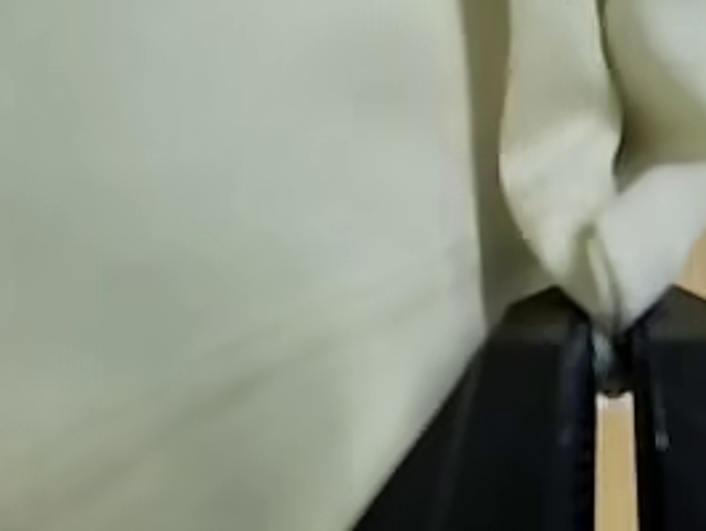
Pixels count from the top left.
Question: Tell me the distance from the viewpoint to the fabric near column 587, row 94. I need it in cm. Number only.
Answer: 8.9

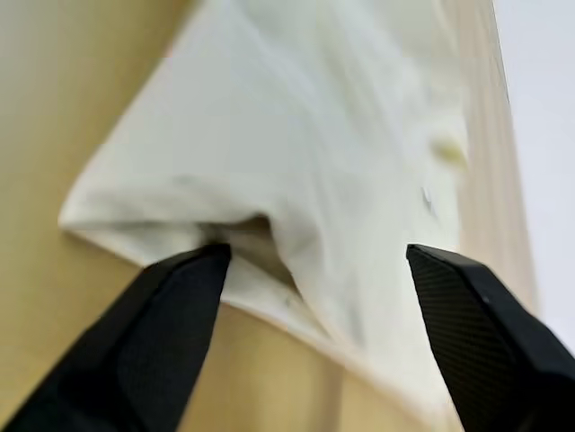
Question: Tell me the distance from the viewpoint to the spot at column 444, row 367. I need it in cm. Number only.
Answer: 7.4

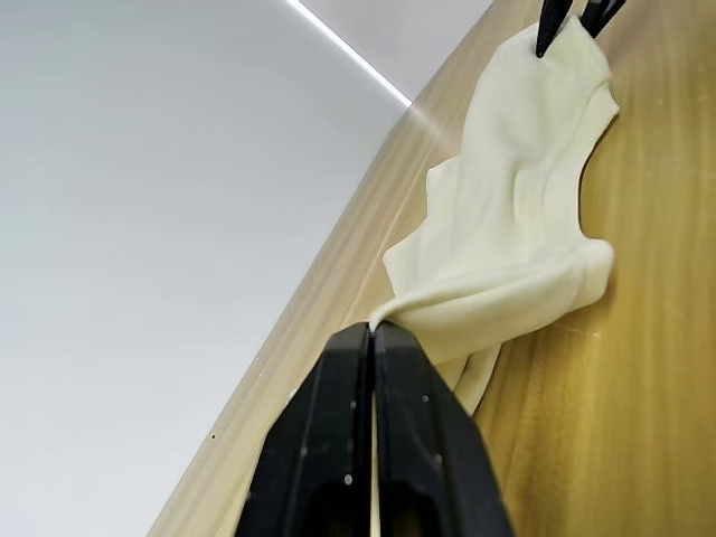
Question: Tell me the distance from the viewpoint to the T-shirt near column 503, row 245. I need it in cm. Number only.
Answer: 16.3

